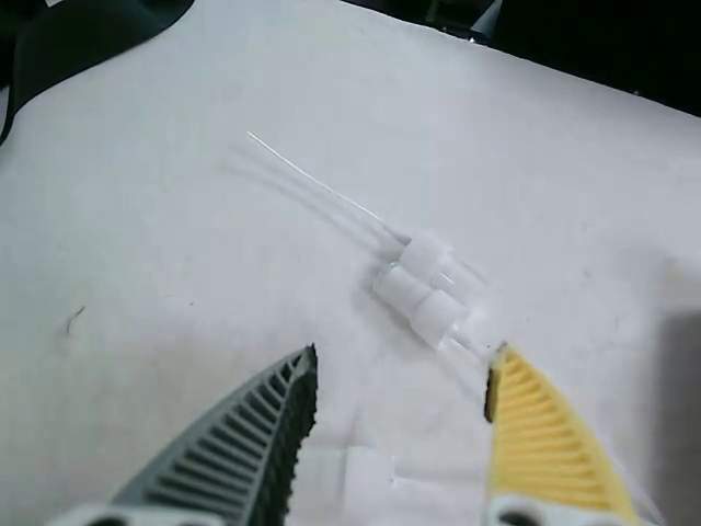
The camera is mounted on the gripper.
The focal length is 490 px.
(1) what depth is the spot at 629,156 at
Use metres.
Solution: 0.335
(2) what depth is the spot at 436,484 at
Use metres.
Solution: 0.189
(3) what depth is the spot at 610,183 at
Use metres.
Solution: 0.316
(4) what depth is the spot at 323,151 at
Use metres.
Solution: 0.298
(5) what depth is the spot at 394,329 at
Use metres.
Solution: 0.229
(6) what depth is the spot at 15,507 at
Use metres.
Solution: 0.166
